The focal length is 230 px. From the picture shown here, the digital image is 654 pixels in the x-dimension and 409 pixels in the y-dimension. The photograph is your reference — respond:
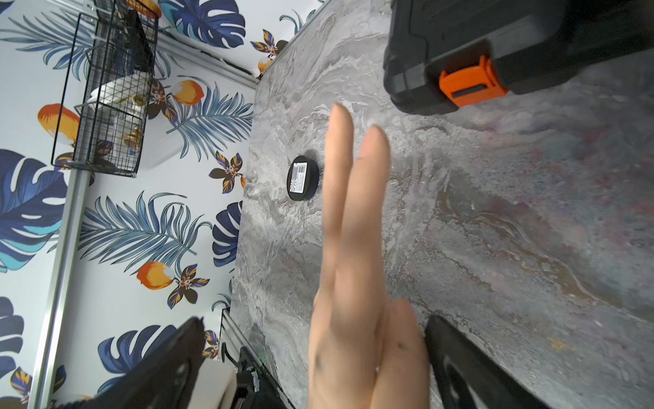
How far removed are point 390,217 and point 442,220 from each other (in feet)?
0.206

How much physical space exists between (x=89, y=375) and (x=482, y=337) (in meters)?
0.855

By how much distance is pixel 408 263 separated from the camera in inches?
10.19

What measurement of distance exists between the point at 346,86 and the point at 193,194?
55.9 cm

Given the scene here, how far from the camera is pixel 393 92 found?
0.718 ft

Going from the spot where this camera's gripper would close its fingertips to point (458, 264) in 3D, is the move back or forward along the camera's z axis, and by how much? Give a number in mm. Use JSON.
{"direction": "forward", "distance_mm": 124}

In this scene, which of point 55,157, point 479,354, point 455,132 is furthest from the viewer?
point 55,157

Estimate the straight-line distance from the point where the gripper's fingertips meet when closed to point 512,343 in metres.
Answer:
0.186

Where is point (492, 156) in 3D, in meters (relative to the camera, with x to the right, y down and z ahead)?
(0.160, -0.037, 0.209)

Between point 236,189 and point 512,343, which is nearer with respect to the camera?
point 512,343

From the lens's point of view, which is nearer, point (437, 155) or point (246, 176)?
point (437, 155)

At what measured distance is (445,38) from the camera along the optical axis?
0.176 m

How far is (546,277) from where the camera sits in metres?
0.172

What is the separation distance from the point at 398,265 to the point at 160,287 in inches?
26.95

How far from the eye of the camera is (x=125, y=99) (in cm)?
48.7

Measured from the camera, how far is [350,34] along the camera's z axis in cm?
39.2

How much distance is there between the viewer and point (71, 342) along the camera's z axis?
21.61 inches

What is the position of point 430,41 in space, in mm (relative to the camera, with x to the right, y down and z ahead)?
(93, -121, 187)

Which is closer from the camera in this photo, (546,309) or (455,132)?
(546,309)

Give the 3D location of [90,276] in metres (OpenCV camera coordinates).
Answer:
(-0.565, 0.179, 0.570)

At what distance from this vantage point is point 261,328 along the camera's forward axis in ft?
1.722

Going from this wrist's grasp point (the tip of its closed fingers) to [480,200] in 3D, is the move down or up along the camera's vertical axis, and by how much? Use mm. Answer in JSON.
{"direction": "up", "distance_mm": 50}

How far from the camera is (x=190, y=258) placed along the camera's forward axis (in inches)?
27.46

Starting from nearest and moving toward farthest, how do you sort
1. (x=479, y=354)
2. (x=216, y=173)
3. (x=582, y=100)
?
(x=479, y=354)
(x=582, y=100)
(x=216, y=173)

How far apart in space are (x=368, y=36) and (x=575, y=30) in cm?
27.5

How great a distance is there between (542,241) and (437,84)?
14.2 centimetres

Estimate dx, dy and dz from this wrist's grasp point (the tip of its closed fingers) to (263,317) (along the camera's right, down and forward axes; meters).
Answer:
(-0.125, 0.202, 0.432)
